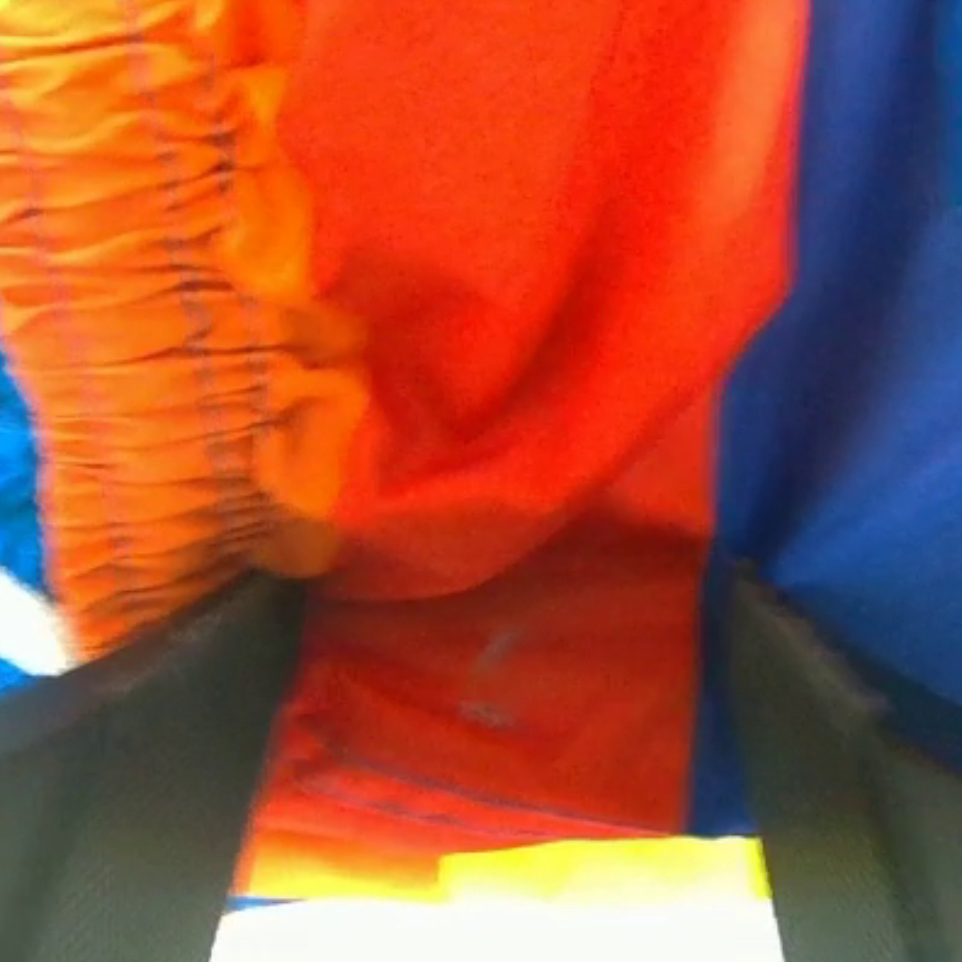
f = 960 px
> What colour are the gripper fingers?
dark grey
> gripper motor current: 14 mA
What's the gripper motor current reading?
The gripper motor current is 14 mA.
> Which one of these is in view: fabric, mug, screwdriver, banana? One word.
Fabric
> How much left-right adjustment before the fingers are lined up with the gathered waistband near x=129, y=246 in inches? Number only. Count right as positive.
-1.7
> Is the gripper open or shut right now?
open
